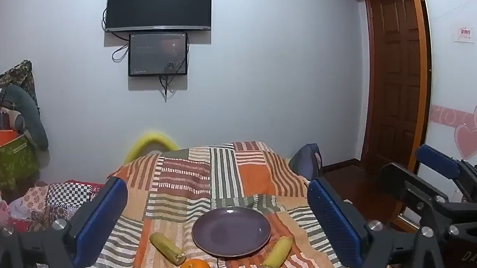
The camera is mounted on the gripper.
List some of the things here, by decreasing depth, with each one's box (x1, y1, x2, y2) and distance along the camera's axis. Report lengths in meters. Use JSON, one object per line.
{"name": "small black monitor", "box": [128, 32, 188, 76], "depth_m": 1.351}
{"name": "purple plate", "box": [192, 206, 271, 258], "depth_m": 0.488}

